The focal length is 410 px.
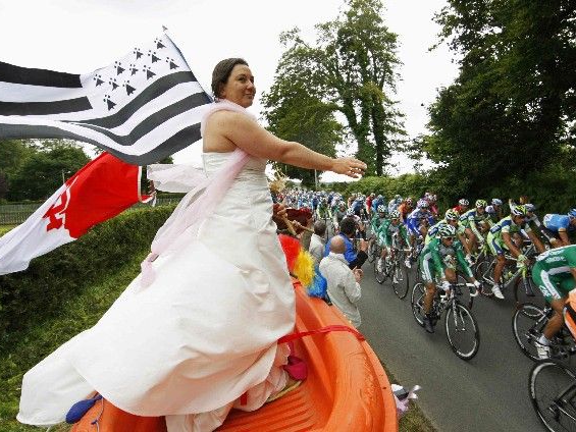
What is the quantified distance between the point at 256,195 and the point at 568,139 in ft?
55.4

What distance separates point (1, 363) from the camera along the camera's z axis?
5.94 metres

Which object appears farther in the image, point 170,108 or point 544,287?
point 544,287

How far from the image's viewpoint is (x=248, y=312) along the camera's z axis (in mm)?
1690

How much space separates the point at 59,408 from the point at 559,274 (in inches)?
242

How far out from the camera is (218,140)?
6.53ft

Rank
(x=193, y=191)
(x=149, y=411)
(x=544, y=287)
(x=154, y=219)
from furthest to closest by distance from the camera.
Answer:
(x=154, y=219)
(x=544, y=287)
(x=193, y=191)
(x=149, y=411)

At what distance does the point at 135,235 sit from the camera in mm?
14964

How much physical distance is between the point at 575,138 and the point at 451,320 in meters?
11.2

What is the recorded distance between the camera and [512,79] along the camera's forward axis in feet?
46.1

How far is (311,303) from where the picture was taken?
2916 millimetres

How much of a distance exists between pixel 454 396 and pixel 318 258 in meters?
3.22

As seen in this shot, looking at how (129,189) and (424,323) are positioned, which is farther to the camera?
(424,323)

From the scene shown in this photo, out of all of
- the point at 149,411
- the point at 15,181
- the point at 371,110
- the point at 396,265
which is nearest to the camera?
the point at 149,411

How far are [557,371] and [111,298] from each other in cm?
877

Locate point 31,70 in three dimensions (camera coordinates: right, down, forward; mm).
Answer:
(-1808, -1024, 2938)

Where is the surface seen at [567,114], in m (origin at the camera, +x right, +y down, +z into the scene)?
(9.92, -3.60, 14.30)

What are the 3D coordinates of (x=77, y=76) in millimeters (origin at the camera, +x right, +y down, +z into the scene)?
(-1682, -1116, 3333)

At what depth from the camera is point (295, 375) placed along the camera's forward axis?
7.12 feet

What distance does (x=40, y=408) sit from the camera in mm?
1755

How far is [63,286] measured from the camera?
328 inches

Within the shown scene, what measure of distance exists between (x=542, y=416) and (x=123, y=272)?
10.9 m

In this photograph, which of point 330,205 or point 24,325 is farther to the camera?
point 330,205
